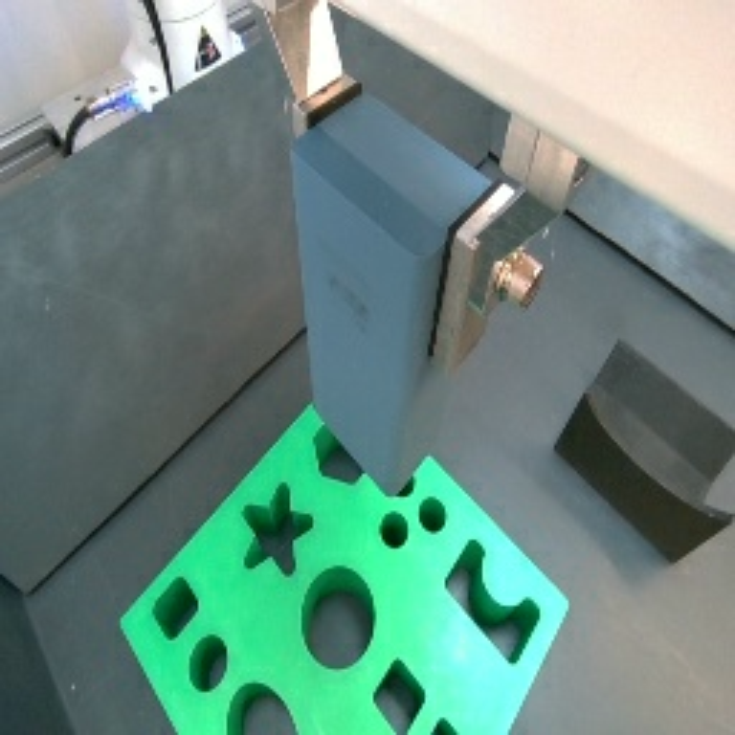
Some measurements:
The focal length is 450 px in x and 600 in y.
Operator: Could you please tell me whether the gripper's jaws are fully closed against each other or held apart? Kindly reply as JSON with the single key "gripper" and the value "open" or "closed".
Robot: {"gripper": "open"}
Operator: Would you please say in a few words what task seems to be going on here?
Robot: Fitting shapes into a board
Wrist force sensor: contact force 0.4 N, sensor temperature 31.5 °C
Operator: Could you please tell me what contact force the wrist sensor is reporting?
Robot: The wrist sensor is reporting a contact force of 0.4 N.
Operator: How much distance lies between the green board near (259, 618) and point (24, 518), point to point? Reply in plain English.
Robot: Measured in 3D, the distance from the green board near (259, 618) to point (24, 518) is 20.6cm.
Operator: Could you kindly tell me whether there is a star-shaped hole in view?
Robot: Yes, there is one.
